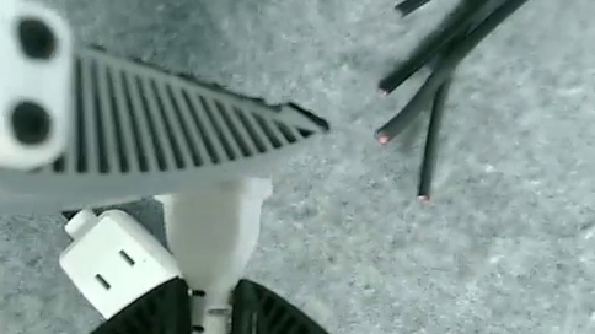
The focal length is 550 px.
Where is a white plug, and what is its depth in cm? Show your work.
Location: (114, 262)
Edge pixels: (76, 287), (145, 229)
Apparent span = √((145 − 76)² + (287 − 229)²) = 90 px
True span ≈ 3.2 cm
Distance from the camera = focal length × true span ÷ apparent span = 550 × 3.2 ÷ 90 = 19.6 cm
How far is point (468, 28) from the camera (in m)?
0.215
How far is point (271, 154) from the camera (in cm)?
10.8
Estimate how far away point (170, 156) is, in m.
0.094
